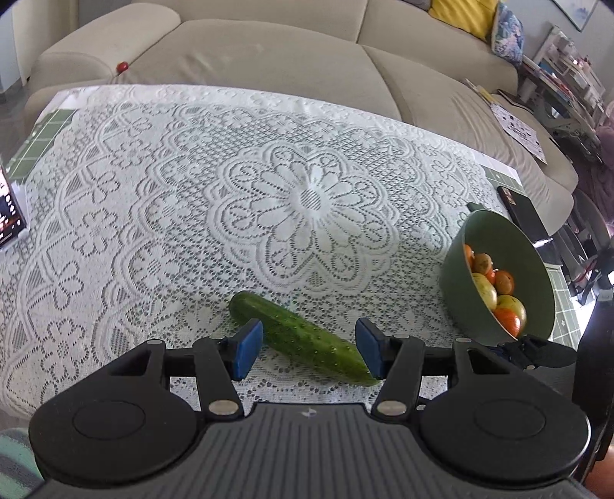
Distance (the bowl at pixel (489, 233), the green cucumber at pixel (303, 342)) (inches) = 12.6
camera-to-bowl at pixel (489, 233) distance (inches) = 14.3
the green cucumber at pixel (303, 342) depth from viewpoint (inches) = 9.2
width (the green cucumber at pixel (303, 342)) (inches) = 1.5
